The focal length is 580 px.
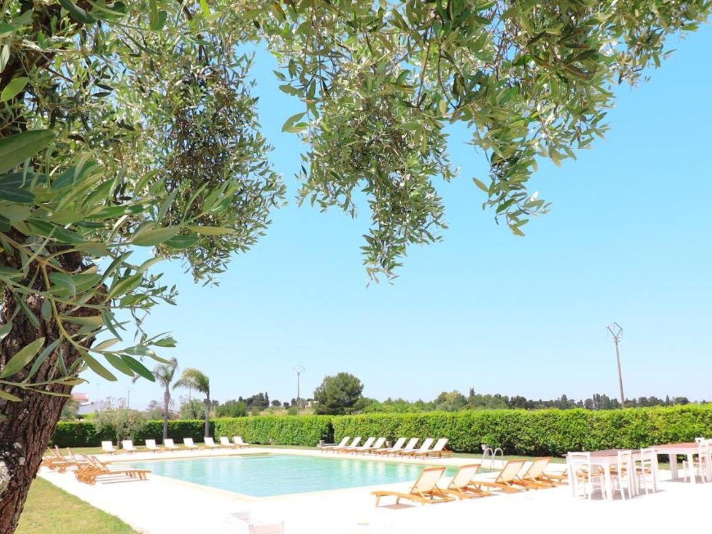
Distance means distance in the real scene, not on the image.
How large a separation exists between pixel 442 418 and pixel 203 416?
34.7m

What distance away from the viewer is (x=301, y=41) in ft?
10.3

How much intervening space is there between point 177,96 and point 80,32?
114 centimetres

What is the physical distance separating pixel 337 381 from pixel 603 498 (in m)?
50.6

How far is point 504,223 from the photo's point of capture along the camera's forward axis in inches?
111

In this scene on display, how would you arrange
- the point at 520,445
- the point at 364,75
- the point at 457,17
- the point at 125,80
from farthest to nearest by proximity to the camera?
the point at 520,445, the point at 125,80, the point at 364,75, the point at 457,17

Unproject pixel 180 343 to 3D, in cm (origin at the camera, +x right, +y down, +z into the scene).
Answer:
(-51, 23, 174)

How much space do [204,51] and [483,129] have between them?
9.19ft

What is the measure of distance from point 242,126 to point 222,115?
0.19 m

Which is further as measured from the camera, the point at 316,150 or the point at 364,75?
the point at 316,150

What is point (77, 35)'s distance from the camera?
3.30m

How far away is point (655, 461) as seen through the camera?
13090mm

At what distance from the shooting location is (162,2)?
1.96 meters

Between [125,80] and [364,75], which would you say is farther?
[125,80]

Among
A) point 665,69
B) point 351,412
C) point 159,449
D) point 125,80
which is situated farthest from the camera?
point 351,412

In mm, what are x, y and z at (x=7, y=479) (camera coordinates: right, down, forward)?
(-1306, 807, 2205)

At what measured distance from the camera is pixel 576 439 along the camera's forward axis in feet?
71.4

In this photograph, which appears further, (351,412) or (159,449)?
(351,412)

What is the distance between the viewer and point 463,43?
212cm

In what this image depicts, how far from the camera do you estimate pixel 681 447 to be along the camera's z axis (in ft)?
46.0

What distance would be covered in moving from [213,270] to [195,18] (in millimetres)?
1890

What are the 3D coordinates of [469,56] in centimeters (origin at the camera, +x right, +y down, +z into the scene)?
(54, -97, 277)

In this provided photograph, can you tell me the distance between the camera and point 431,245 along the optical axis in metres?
4.01
